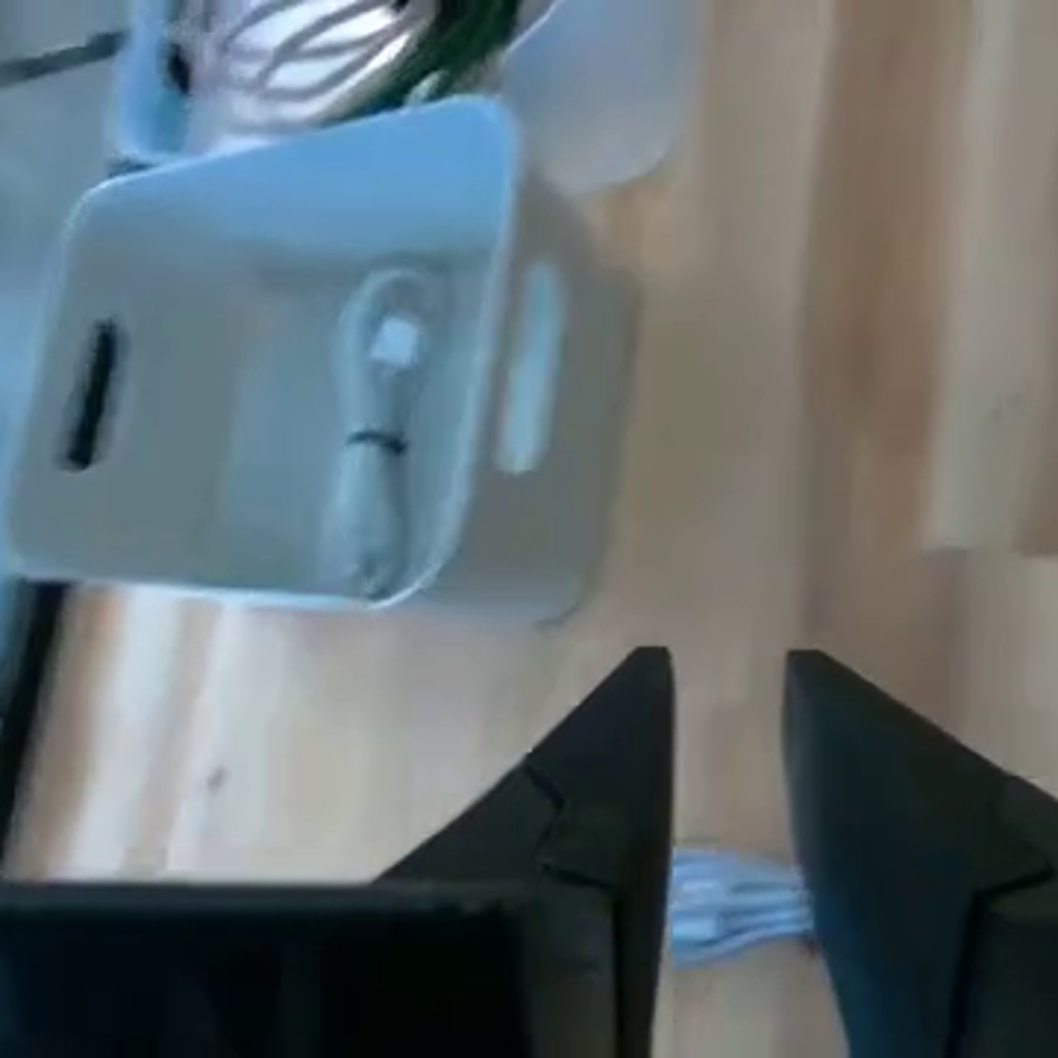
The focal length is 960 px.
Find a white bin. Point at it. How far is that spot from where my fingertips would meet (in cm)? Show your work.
Where the fingertips would meet: pixel (721, 704), depth ≈ 11.0 cm
White bin: pixel (224, 248), depth ≈ 35.6 cm
Forward = object depth - fingertip depth = 35.6 - 11.0 = 24.6 cm
Right of the fingertips ≈ -16.3 cm
Down from the fingertips ≈ -12.8 cm
Distance = sqrt(forward^2 + right^2 + down^2) = sqrt(24.6^2 + (-16.3)^2 + (-12.8)^2) = 32.2 cm
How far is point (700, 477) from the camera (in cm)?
29.1
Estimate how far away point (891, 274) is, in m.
0.277
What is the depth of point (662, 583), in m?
0.289
